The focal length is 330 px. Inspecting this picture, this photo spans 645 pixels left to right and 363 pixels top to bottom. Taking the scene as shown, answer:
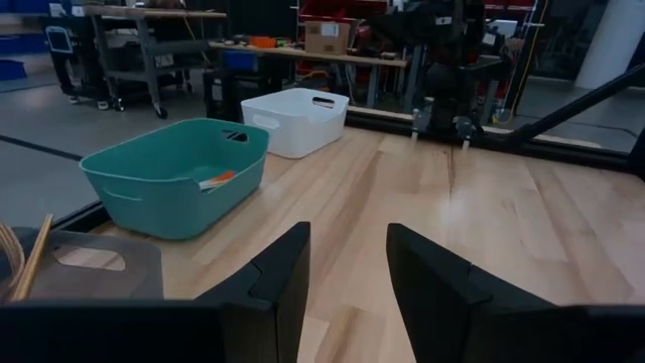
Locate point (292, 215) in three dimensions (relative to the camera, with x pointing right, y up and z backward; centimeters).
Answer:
(-4.1, -3.9, -42.0)

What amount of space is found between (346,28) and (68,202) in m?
2.321

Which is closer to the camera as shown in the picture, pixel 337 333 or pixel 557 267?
pixel 337 333

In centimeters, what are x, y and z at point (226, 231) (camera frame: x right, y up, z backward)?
(-11.5, -5.5, -38.3)

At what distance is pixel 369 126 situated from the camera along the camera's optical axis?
755mm

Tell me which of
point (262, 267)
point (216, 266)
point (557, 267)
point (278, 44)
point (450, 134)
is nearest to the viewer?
point (262, 267)

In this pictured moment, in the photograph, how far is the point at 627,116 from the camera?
3.663m

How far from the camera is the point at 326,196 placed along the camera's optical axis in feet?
1.544

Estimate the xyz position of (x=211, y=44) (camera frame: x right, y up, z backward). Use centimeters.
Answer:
(-107.4, 132.5, -307.6)

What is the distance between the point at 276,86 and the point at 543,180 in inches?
109.16

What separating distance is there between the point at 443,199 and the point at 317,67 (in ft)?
10.350

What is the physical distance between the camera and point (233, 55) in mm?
3054

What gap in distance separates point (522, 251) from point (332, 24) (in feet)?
8.810

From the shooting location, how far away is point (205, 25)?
3921 mm

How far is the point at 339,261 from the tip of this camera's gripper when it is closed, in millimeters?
246

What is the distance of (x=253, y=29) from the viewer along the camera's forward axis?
154.19 inches

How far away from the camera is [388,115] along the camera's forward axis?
2.757 feet

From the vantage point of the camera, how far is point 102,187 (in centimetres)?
33.1

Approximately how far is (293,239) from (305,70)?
352.5 centimetres

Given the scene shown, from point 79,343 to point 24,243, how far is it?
10.29 inches

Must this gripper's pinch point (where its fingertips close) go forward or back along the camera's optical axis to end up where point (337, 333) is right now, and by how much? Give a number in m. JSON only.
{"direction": "forward", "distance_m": 0.159}

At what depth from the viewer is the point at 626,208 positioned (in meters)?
0.489

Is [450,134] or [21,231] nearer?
[21,231]

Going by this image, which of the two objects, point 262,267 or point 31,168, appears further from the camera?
point 31,168

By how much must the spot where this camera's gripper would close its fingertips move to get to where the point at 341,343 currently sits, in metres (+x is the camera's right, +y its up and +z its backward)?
(0.003, -0.108, -0.151)

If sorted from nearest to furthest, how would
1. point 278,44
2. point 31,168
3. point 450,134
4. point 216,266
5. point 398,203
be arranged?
point 216,266
point 398,203
point 450,134
point 31,168
point 278,44

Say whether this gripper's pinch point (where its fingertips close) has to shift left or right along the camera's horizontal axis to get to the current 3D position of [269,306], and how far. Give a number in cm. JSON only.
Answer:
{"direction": "left", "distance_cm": 2.0}
